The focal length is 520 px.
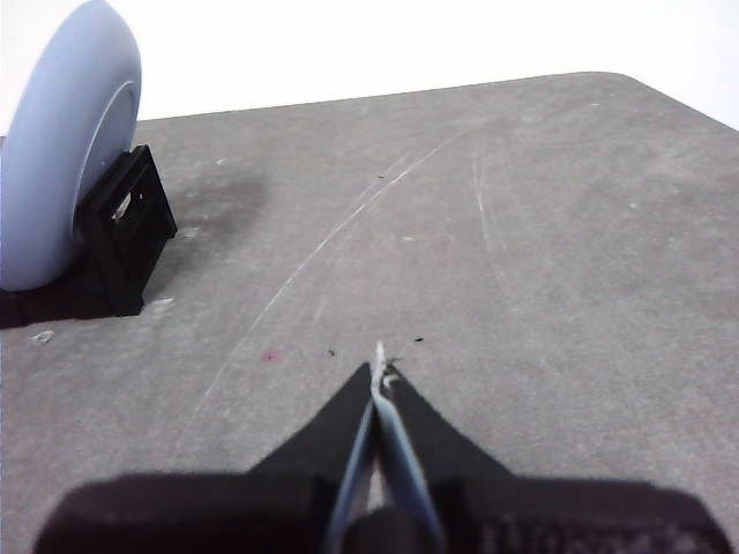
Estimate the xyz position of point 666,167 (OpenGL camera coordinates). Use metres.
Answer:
(0.262, 0.098, -0.476)

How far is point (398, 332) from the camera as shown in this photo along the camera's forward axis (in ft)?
1.046

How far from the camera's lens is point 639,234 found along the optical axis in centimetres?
38.6

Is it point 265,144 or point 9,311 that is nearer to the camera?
point 9,311

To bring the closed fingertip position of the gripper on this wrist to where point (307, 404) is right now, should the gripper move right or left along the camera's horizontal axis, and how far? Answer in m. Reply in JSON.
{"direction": "left", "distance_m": 0.038}

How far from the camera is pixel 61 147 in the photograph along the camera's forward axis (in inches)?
10.76

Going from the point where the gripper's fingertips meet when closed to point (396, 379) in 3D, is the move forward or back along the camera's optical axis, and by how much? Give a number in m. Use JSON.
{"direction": "back", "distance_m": 0.018}

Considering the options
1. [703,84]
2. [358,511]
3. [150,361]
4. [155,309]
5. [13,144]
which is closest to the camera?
[358,511]

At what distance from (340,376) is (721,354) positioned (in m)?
0.208

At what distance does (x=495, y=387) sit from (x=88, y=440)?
0.695 feet

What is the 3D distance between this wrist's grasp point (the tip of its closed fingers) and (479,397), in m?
0.152

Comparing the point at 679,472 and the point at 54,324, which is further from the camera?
the point at 54,324

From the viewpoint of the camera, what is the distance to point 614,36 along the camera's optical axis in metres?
0.715

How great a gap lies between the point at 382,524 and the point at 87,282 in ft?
1.041

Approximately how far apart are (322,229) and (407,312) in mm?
135

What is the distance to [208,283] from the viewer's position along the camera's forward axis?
0.381 m

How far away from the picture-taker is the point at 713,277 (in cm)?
33.8

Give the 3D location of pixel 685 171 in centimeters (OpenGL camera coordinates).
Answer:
(27.3, 9.3, -46.6)

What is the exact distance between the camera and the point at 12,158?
0.849ft

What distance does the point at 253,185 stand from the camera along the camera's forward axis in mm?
516

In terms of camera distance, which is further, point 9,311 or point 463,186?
point 463,186

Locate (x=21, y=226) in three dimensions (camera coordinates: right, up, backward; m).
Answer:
(-0.189, 0.026, -0.277)

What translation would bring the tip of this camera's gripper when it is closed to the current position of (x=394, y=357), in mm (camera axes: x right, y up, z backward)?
(9, -22, -167)

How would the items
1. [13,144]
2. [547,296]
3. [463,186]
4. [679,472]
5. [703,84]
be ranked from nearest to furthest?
1. [679,472]
2. [13,144]
3. [547,296]
4. [463,186]
5. [703,84]

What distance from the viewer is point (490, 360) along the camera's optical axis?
0.959 feet

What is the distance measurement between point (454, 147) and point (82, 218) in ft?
1.221

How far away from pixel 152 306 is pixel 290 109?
0.440m
